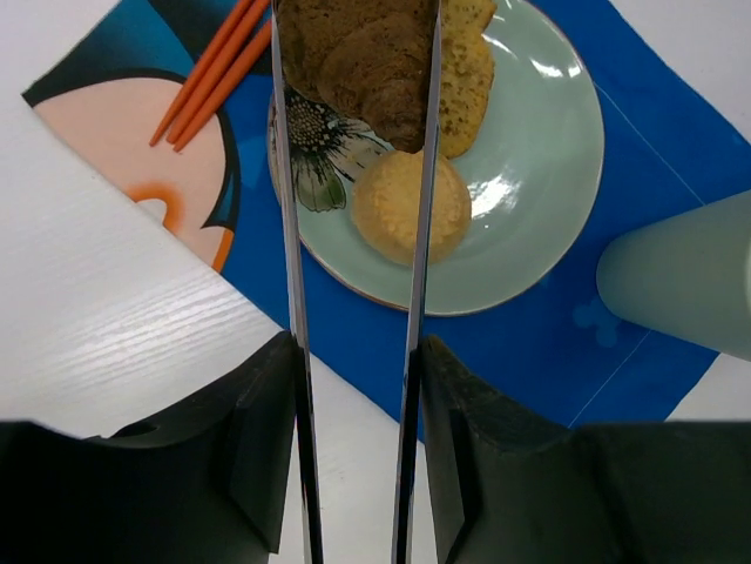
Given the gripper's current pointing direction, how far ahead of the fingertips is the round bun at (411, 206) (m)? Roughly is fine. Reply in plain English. The remaining forward travel before the fingers are even with the round bun at (411, 206) is 0.10 m.
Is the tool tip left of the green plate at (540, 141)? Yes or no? yes
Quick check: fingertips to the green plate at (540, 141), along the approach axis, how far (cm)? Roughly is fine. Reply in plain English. Measured along the approach axis, the fingertips are short of the green plate at (540, 141) by 16 cm.
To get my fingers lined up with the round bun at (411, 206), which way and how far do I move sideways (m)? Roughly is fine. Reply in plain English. To be in line with the round bun at (411, 206), the fingertips should slide 0.02 m right.
